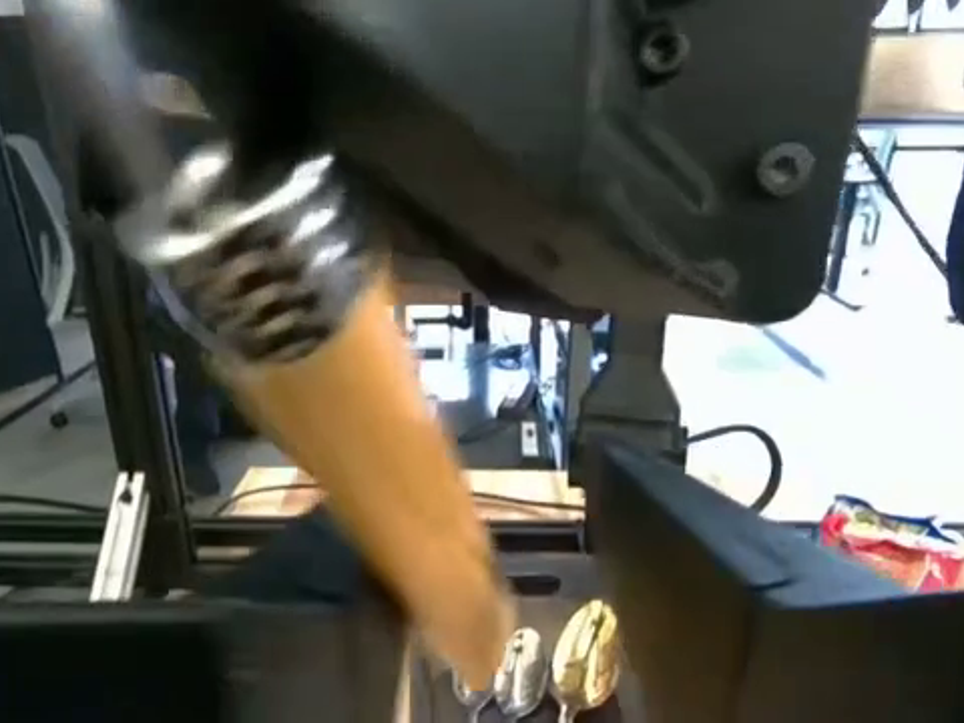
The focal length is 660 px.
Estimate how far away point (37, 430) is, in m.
2.674
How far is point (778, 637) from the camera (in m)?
0.058
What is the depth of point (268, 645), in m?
0.037
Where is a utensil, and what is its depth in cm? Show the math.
Position in the image: (585, 659)
Edge pixels: (553, 661), (617, 661)
Size in pixels = 617 − 553 = 64 px
Physical size ≈ 3.8 cm
Depth = focal length × physical size ÷ size in pixels = 660 × 3.8 ÷ 64 = 39.2 cm
